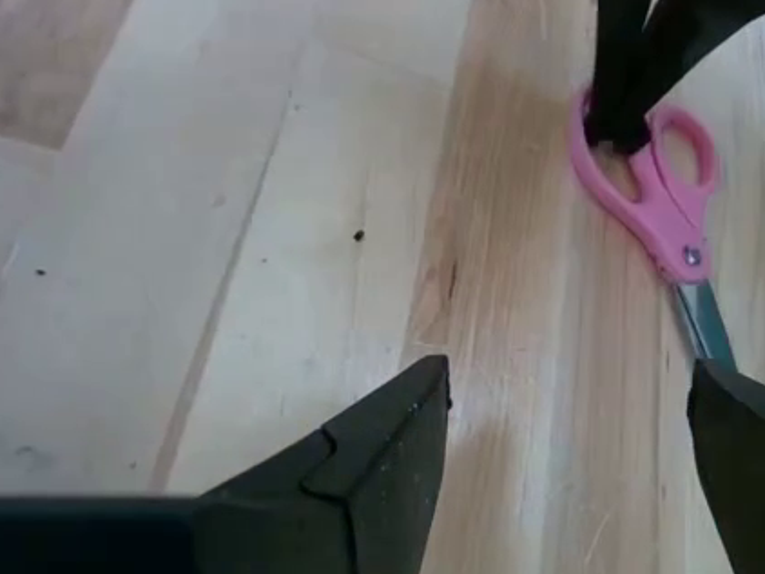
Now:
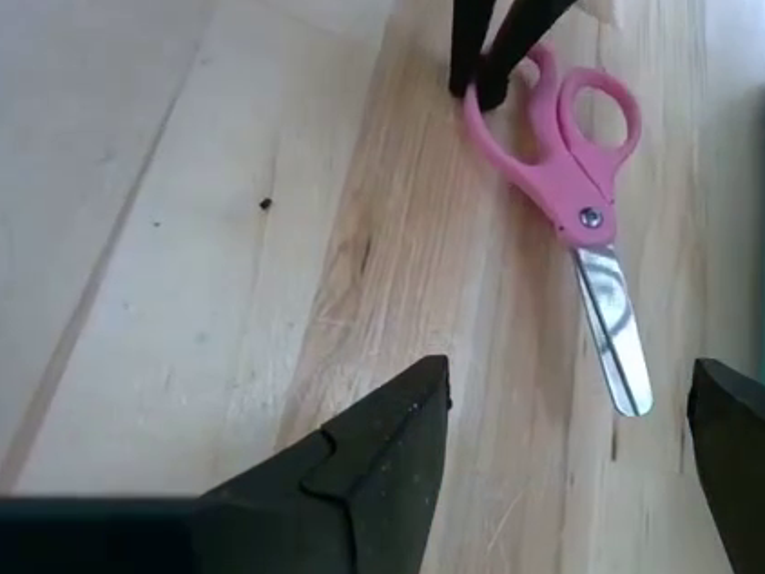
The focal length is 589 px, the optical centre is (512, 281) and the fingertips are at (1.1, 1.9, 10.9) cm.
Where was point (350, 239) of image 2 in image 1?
[437, 266]
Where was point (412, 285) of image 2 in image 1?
[498, 306]
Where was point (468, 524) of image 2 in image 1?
[564, 537]
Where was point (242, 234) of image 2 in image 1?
[339, 265]
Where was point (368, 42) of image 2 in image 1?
[442, 80]
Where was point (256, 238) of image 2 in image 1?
[352, 268]
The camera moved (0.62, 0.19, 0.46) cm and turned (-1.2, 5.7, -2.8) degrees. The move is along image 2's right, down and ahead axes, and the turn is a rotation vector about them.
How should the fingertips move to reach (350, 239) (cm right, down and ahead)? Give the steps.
Same point in image 1: (437, 266)
Lens distortion: small
Without the rotation = (437, 266) rotated by (1.2, -5.7, 2.8) degrees = (378, 248)
Disparity in x = 378 − 350 = 28 px
Pixels from centre = 378 − 512 = -134 px
Depth = (focal length × move right − pixels from centre × move ahead) / disparity = (589 × 0.62 − (-134) × 0.46) / 28 = (365.18 − (-61.64)) / 28 = 426.82 / 28 = 15.2 cm
Right of the camera = (x − centre x) × depth / focal length = (350 − 512) × 15.2 / 589 = -4.2 cm
Down from the camera = (y − centre y) × depth / focal length = (239 − 281) × 15.2 / 589 = -1.1 cm
From the fingertips = (right, down, depth) − fingertips = (-4.2, -1.1, 15.2) − (1.1, 1.9, 10.9) = (-5.3, -3.0, 4.3) cm
If I closed now, would that point be between the fingertips? no
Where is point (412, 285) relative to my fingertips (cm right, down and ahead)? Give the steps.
Same point in image 1: (498, 306)
Lens distortion: small
Without the rotation = (498, 306) rotated by (1.2, -5.7, 2.8) degrees = (438, 292)
Disparity in x = 438 − 412 = 26 px
Pixels from centre = 438 − 512 = -74 px
Depth = (focal length × move right − pixels from centre × move ahead) / disparity = (589 × 0.62 − (-74) × 0.46) / 26 = (365.18 − (-34.04)) / 26 = 399.22 / 26 = 15.4 cm
Right of the camera = (x − centre x) × depth / focal length = (412 − 512) × 15.4 / 589 = -2.6 cm
Down from the camera = (y − centre y) × depth / focal length = (285 − 281) × 15.4 / 589 = 0.1 cm
From the fingertips = (right, down, depth) − fingertips = (-2.6, 0.1, 15.4) − (1.1, 1.9, 10.9) = (-3.7, -1.8, 4.5) cm
If I closed now, would that point be between the fingertips? no
